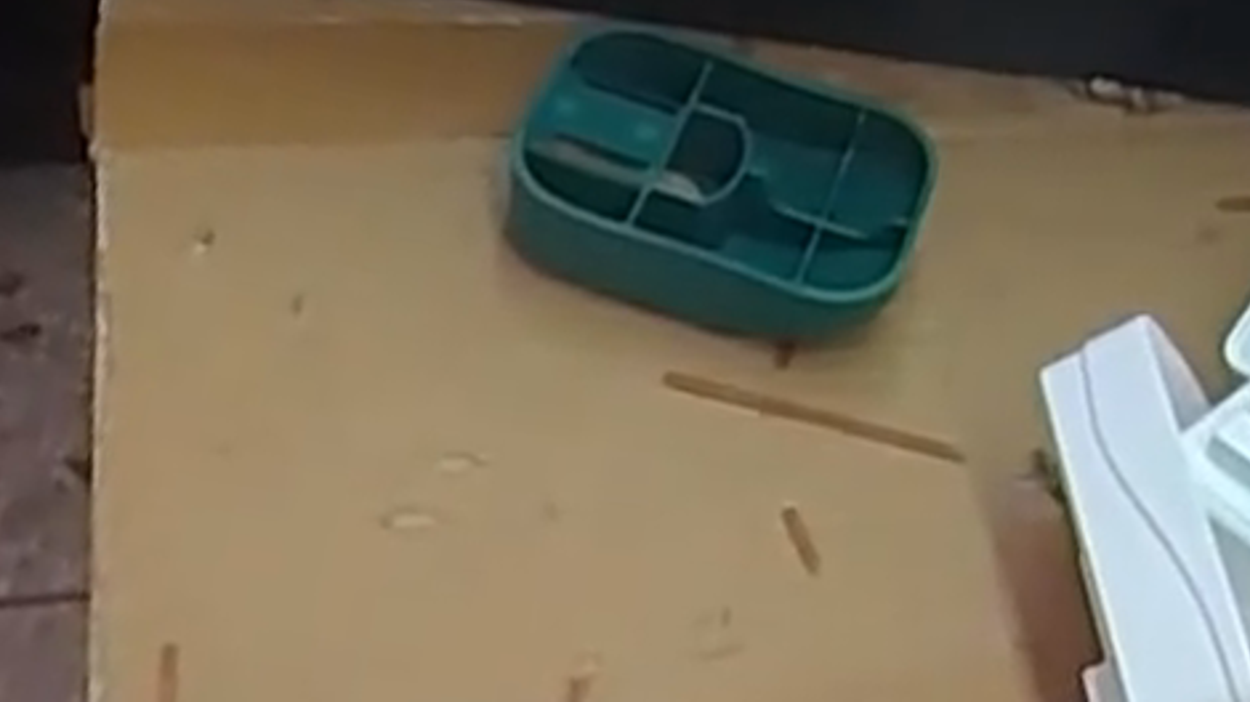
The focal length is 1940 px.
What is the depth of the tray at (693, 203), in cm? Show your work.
Edges: (519, 120), (910, 256)
True span ≈ 9.7 cm
Span in pixels = √((910 − 519)² + (256 − 120)²) = 414 px
Depth = focal length × true span / span in pixels = 1940 × 9.7 / 414 = 45.5 cm
